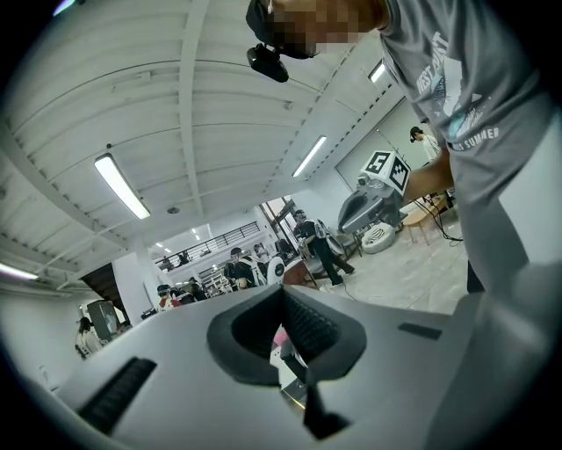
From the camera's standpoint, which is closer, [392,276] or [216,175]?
[392,276]

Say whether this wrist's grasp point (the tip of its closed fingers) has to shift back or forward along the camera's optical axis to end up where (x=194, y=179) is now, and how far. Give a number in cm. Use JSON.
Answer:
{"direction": "forward", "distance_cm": 152.1}

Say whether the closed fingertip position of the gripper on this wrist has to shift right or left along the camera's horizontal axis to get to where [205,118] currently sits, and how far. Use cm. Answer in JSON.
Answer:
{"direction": "left", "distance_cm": 82.9}

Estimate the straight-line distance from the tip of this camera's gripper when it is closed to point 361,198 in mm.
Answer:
250

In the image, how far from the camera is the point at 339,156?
11.586ft

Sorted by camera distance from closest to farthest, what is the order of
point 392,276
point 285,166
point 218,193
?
point 392,276 → point 218,193 → point 285,166

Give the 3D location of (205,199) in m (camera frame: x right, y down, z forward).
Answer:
(-1.528, -0.458, 2.452)

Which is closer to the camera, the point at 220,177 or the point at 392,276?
the point at 392,276

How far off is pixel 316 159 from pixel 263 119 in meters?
2.33

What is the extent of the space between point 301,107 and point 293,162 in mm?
1410

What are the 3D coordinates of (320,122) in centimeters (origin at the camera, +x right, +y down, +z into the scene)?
(76.5, -190.0, 211.0)

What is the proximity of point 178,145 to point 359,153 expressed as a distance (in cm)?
415.8

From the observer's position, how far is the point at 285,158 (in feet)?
8.81

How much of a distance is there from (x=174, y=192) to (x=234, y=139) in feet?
4.21

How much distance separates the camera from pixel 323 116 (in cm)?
197.4

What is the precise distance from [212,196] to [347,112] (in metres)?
3.29

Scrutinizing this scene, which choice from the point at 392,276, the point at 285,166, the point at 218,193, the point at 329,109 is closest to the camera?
the point at 392,276

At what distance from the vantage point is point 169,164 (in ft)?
4.36

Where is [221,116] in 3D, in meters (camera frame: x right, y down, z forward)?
(-0.670, -1.209, 1.196)

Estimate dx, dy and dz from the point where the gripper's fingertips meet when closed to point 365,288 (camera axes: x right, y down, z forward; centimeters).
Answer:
(128.5, 95.4, 157.9)

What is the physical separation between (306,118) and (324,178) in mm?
2544

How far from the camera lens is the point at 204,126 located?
3.884ft

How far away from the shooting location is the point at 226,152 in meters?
1.75

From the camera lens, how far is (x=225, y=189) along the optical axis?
2352mm

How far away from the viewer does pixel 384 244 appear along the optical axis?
2.42 meters

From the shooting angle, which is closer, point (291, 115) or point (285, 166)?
point (291, 115)

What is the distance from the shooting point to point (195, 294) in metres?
2.44
